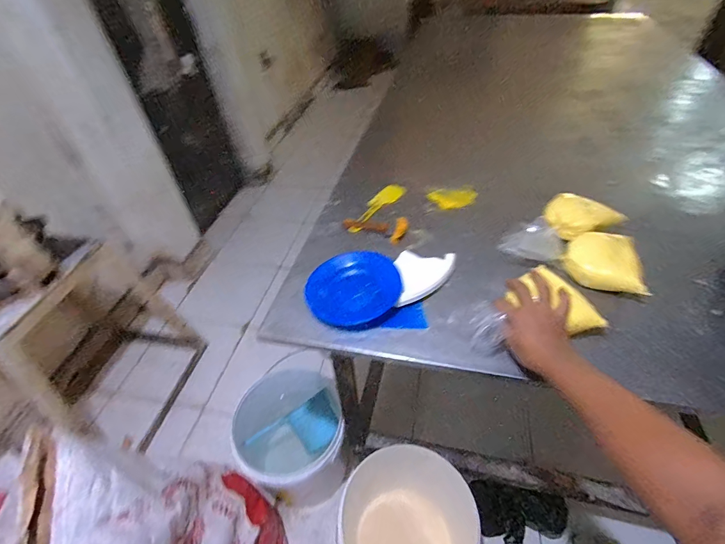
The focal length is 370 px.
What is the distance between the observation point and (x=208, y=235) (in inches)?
78.43

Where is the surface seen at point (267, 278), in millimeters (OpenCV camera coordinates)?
(-431, 30, 1673)

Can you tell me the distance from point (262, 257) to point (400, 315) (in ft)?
4.181

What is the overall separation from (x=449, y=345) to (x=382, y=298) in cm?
13.6

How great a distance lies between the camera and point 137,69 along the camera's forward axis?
1.719 metres

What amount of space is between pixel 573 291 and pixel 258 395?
863 millimetres

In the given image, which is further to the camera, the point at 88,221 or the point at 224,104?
the point at 224,104

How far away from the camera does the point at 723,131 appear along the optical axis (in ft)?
3.343

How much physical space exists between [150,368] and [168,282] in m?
0.419

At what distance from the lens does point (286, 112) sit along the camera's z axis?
256.5cm

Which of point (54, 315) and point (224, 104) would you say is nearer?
point (54, 315)

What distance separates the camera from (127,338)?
62.84 inches

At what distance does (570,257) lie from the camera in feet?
2.058

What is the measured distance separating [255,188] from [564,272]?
7.114 feet

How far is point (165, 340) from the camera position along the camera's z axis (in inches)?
67.57

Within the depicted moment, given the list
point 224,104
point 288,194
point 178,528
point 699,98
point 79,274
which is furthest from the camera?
point 288,194

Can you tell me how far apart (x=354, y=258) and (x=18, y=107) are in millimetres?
1438

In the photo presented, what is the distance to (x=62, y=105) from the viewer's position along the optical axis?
1361 millimetres

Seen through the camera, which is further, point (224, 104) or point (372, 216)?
point (224, 104)

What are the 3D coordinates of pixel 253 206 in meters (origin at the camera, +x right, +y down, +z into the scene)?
(-0.708, -0.427, 2.391)

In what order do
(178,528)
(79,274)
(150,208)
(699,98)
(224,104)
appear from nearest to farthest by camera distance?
(178,528) → (699,98) → (79,274) → (150,208) → (224,104)

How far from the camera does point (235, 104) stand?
7.188ft

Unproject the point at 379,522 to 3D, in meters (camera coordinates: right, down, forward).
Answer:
(0.052, 0.745, 1.092)
